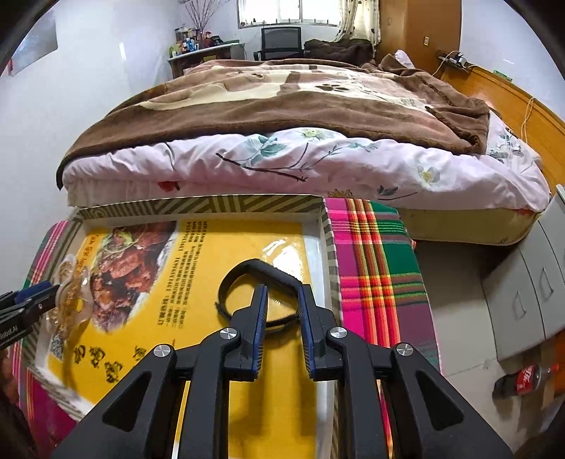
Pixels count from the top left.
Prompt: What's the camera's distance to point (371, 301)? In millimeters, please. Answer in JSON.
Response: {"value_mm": 161}

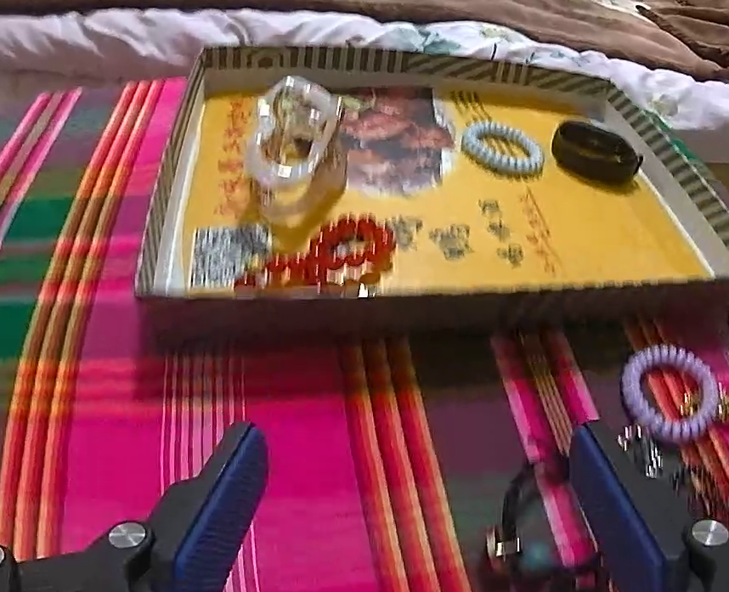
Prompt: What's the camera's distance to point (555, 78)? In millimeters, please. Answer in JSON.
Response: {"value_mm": 377}

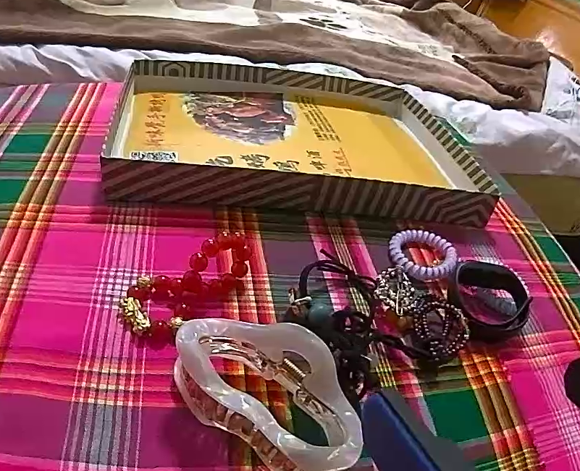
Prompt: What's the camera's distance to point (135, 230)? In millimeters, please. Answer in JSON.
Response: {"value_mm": 276}

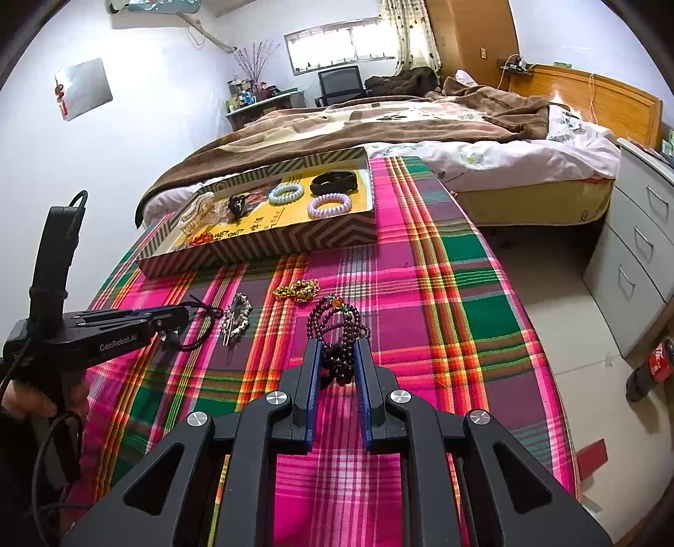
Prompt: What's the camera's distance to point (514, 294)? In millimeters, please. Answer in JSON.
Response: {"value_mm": 164}

